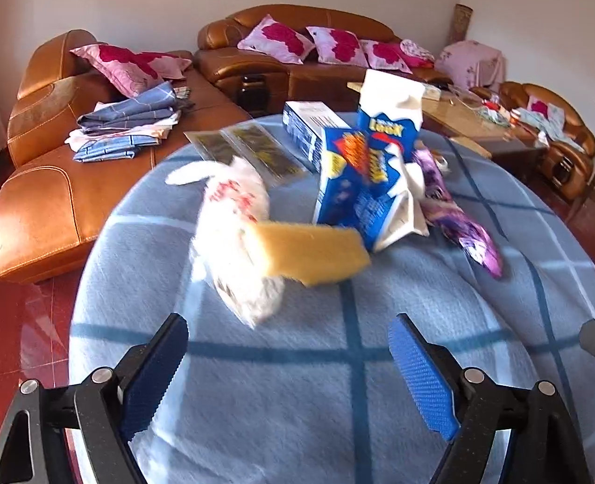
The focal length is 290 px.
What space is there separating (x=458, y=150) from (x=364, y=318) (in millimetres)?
360

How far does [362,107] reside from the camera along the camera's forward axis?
293mm

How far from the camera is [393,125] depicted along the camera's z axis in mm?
300

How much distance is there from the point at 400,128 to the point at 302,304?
0.234 m

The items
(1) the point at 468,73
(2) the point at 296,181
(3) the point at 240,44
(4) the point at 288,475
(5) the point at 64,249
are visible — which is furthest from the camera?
(1) the point at 468,73

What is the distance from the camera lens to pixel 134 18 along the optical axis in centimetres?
148.5

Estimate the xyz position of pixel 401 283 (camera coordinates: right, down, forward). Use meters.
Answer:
(0.078, 0.031, 0.205)

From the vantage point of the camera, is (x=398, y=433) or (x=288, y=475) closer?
(x=288, y=475)

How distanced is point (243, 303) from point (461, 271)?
0.615 feet

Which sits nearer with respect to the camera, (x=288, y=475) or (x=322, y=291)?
(x=288, y=475)

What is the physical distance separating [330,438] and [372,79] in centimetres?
34.2

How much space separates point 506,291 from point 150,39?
2.631 metres

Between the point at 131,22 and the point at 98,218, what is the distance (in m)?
2.050

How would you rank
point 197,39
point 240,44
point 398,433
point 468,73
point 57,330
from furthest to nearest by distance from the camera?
point 468,73 > point 197,39 > point 240,44 > point 57,330 > point 398,433

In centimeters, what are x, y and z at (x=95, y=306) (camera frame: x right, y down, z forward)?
(-13.6, 4.4, 15.6)

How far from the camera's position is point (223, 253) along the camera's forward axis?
0.584 ft

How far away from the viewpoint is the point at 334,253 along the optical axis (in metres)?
0.185

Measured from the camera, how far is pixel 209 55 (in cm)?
165.5

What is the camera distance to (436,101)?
4.242ft

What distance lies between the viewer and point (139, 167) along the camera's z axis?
703 millimetres

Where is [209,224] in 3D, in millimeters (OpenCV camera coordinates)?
(-58, -11, 185)

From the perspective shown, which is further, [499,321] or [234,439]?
[499,321]

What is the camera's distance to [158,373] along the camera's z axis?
81 millimetres
